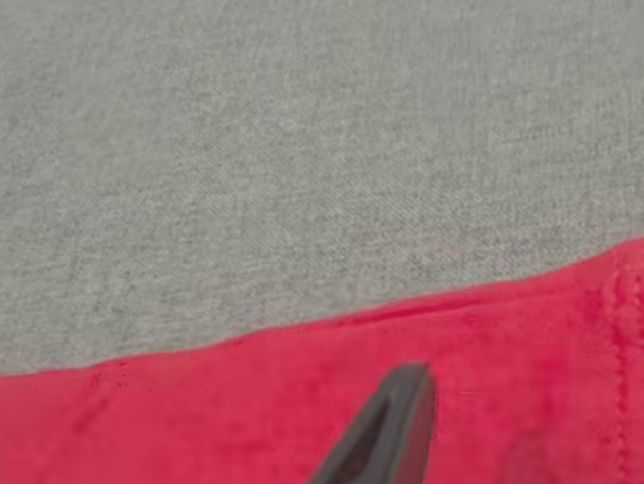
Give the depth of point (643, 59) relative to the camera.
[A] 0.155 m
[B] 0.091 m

[A]

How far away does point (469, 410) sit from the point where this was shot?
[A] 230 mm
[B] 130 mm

[B]

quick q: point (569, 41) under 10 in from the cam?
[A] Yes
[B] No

[A]

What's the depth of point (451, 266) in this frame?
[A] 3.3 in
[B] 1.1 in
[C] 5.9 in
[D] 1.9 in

[C]

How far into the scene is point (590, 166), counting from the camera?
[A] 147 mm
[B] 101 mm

[A]

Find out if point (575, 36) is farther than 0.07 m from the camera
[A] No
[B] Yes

[B]

